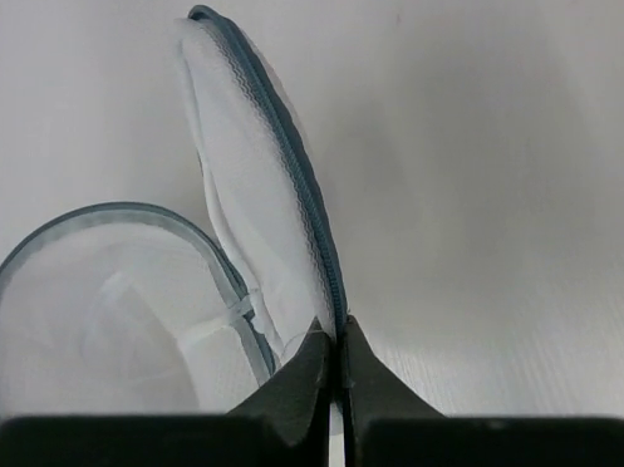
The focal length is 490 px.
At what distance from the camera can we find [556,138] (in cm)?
25.2

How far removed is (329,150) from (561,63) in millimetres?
140

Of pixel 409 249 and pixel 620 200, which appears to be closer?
pixel 620 200

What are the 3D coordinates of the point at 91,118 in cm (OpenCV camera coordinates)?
(-18.6, -9.6, 42.8)

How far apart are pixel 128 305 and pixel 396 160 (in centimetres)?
22.9

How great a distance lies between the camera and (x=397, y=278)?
0.933 ft

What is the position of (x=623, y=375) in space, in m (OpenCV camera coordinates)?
(0.151, 0.069, 0.224)

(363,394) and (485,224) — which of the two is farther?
(485,224)

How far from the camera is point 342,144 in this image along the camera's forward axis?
1.023 feet

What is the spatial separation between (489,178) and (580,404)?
0.126 meters

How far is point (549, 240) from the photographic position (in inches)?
9.75

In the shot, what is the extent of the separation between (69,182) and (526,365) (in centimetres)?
38.6

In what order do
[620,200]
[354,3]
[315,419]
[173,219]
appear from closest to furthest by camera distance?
[315,419] → [620,200] → [354,3] → [173,219]

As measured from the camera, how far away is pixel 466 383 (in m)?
0.259

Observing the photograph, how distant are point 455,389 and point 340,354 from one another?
171 millimetres

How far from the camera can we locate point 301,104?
1.081ft

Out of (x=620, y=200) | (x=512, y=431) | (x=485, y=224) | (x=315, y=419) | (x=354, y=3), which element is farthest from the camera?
(x=354, y=3)

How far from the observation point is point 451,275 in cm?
27.0

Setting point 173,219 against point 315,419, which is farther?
point 173,219

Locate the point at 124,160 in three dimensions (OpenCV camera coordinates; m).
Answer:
(-0.149, -0.058, 0.403)

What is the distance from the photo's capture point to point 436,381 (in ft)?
0.875

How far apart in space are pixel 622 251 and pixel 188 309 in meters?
0.271

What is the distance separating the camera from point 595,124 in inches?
9.58
